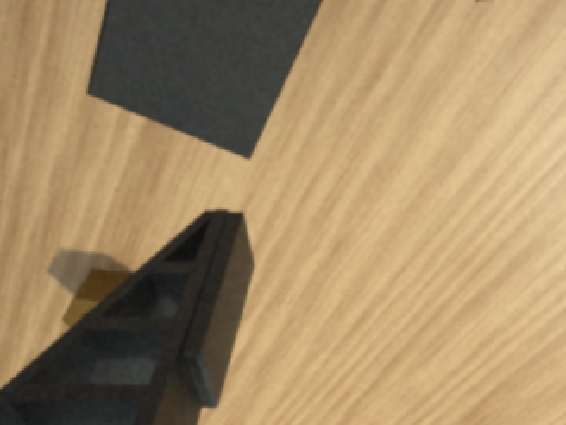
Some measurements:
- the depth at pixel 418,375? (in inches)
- around 12.3 in
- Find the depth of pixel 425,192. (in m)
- around 0.233 m
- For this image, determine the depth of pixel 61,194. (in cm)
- around 26.9 cm
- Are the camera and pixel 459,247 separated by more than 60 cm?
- no
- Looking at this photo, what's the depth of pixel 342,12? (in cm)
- around 19.1 cm
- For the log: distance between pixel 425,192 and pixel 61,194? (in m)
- around 0.140 m
